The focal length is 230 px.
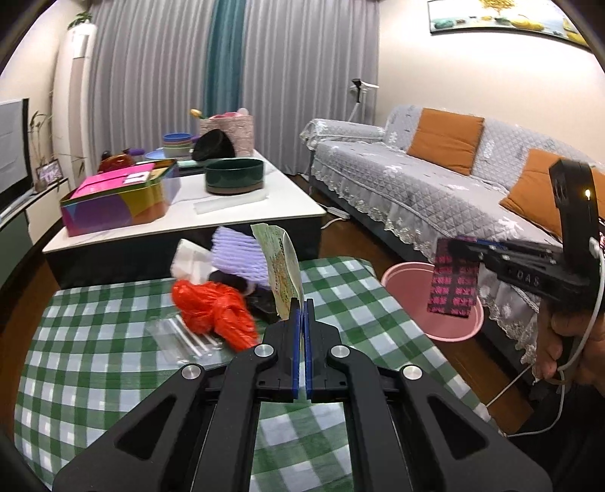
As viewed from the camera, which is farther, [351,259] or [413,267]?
[413,267]

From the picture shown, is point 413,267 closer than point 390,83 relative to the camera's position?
Yes

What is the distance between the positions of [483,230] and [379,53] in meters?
2.405

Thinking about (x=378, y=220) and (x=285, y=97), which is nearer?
(x=378, y=220)

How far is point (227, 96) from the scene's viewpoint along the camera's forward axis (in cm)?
165.0

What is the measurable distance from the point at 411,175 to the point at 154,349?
0.985 m

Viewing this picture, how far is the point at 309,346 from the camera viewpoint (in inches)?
3.46

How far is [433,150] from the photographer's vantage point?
1.226 m

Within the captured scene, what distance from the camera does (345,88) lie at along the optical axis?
77.86 inches

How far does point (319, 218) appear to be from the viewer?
1.381ft

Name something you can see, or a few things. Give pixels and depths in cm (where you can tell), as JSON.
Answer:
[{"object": "green checked tablecloth", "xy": [95, 359]}, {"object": "grey sofa", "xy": [415, 182], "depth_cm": 81.2}, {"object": "white coffee table", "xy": [241, 212], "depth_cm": 39.9}, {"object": "clear sleeve", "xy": [182, 337]}, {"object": "orange plastic bag", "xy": [211, 306], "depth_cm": 26.9}, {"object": "colourful tin", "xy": [113, 197], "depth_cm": 29.8}]

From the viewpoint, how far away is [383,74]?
1830 mm

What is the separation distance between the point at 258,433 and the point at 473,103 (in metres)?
1.841

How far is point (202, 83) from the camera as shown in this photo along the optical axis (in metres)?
1.535

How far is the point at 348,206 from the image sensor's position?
135.7 cm

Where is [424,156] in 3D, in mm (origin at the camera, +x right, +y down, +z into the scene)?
(796, -589, 1286)

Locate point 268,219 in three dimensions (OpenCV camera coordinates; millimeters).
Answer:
(-57, -46, 387)

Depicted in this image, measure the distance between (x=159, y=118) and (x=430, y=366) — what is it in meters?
2.344
